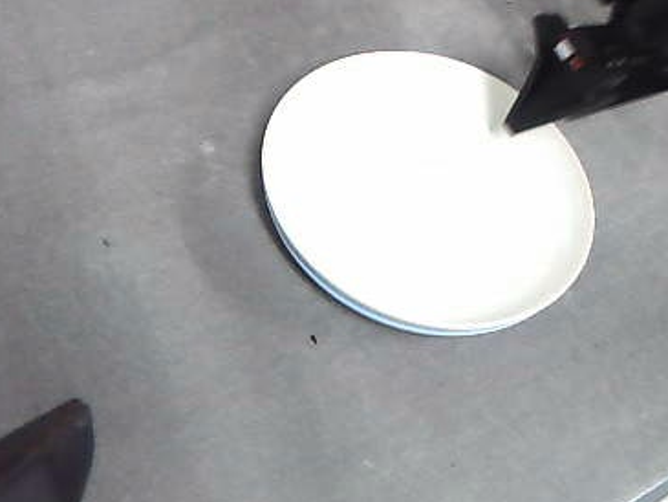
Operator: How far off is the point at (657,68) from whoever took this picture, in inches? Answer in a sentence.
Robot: From where the picture was taken, the point at (657,68) is about 19.0 inches away.
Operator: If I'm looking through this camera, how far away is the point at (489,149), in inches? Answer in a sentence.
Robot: From the viewpoint of this photo, the point at (489,149) is 20.7 inches away.
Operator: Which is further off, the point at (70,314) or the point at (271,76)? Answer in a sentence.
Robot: Ranking the point at (70,314) and the point at (271,76) by depth, the farther comes out as the point at (271,76).
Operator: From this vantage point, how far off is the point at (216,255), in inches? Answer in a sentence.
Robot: The point at (216,255) lies at roughly 18.4 inches from the camera.
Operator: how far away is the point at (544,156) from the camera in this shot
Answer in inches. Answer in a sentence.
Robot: The point at (544,156) lies at roughly 20.8 inches from the camera.
